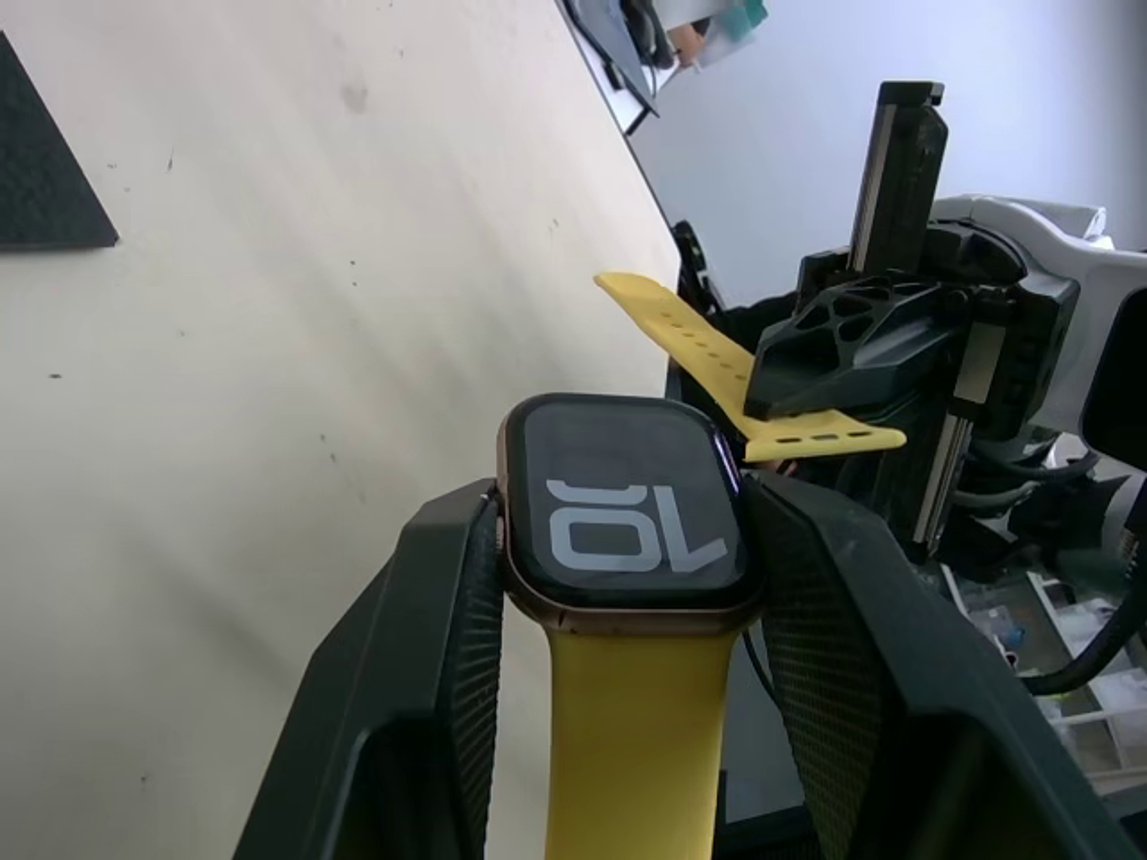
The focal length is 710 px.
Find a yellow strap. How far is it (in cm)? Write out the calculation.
Pixel: (638, 699)
Edges: (553, 746), (720, 747)
Apparent size = √((720 − 553)² + (747 − 746)²) = 167 px
Actual size ≈ 2.2 cm
Depth = focal length × actual size ÷ apparent size = 710 × 2.2 ÷ 167 = 9.4 cm
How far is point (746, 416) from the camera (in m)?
0.122
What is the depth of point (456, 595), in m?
0.070
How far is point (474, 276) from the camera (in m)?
0.258
